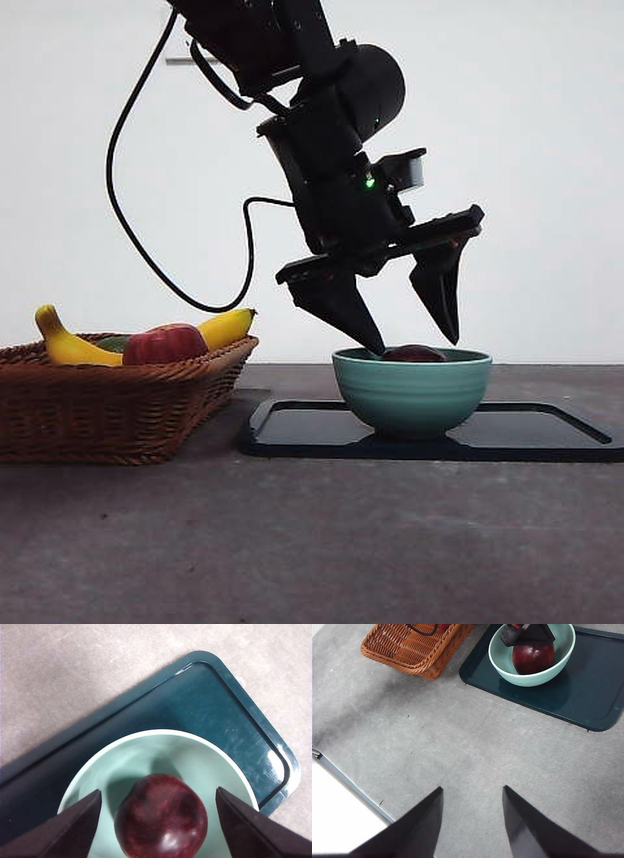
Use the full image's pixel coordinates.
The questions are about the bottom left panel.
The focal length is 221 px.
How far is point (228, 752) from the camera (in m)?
0.21
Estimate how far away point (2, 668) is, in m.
0.19
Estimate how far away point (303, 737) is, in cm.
22.9
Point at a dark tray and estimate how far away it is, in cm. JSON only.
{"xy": [219, 712], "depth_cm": 21.4}
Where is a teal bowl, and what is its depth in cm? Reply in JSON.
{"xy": [207, 765], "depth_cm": 16.1}
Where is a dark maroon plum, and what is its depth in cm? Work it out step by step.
Position in the image: (161, 816)
Endpoints: (116, 816), (207, 816)
Span in pixels = 207 − 116 = 91 px
Real span ≈ 5.6 cm
Distance from the camera = focal length × real span / span in pixels = 221 × 5.6 / 91 = 13.6 cm
